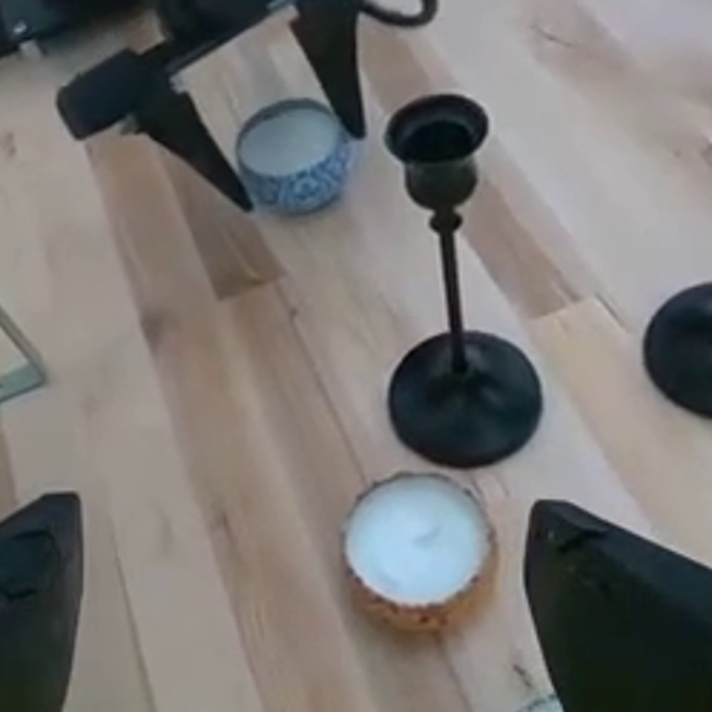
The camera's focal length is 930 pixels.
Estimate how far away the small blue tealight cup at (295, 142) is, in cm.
52.2
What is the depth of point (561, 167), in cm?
48.2
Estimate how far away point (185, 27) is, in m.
0.426
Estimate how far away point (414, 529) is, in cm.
36.8
